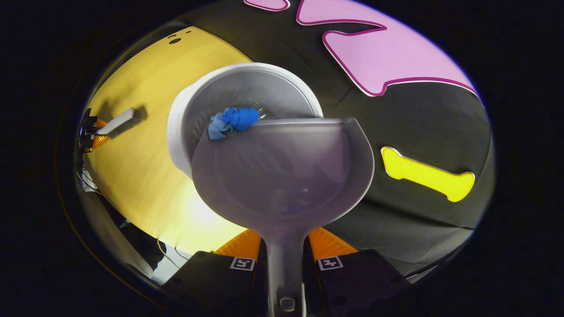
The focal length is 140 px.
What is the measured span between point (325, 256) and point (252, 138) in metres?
0.164

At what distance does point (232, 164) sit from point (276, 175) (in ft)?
0.191

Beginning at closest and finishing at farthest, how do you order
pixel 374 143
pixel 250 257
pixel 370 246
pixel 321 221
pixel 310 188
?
1. pixel 250 257
2. pixel 321 221
3. pixel 310 188
4. pixel 374 143
5. pixel 370 246

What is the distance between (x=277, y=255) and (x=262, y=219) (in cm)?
5.5

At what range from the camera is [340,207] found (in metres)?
0.128

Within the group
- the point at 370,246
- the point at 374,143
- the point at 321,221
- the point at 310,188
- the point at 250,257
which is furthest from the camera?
the point at 370,246

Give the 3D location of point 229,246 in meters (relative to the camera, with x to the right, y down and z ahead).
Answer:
(-0.042, 0.075, 0.087)

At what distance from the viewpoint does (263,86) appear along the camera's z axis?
201 millimetres

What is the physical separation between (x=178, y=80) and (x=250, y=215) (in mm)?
443

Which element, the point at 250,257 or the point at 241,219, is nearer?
the point at 250,257

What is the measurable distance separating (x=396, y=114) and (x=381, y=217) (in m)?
0.578

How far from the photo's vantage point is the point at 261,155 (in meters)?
0.175

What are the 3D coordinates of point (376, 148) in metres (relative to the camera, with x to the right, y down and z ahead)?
(0.241, -0.039, 0.304)

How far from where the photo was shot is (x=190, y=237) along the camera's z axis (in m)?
0.332

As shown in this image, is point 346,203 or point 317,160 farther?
point 317,160

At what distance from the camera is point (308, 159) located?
0.568 ft

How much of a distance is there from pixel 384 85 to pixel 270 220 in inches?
10.41

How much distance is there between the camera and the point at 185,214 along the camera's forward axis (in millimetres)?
328

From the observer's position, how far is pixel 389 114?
192mm

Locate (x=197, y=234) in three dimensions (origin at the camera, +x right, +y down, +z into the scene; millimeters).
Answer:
(-282, 273, 344)

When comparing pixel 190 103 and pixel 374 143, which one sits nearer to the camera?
pixel 190 103

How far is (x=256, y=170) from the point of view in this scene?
0.173 m

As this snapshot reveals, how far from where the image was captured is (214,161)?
165mm
